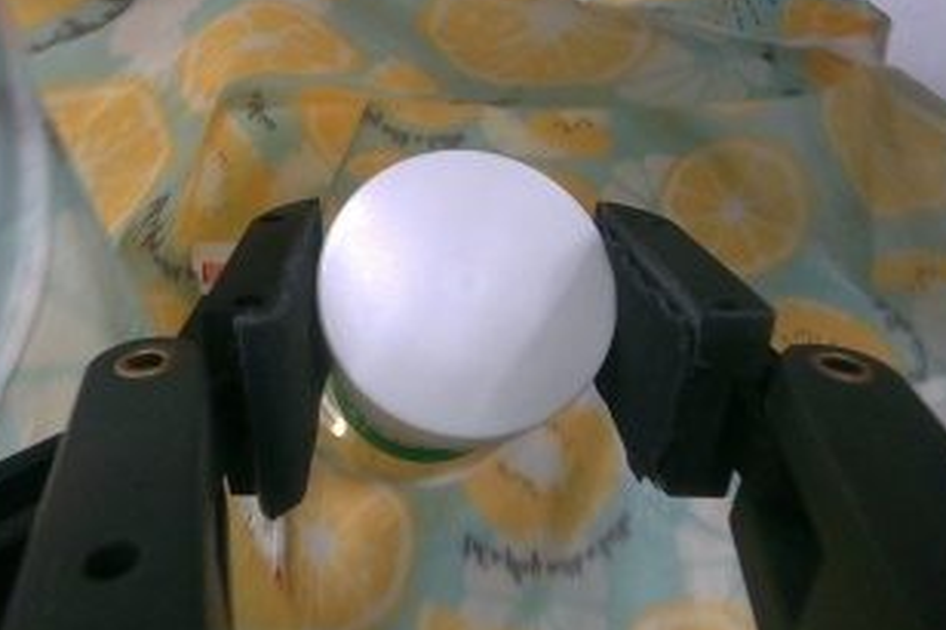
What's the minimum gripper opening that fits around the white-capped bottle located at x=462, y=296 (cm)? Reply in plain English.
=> 3.9 cm wide.
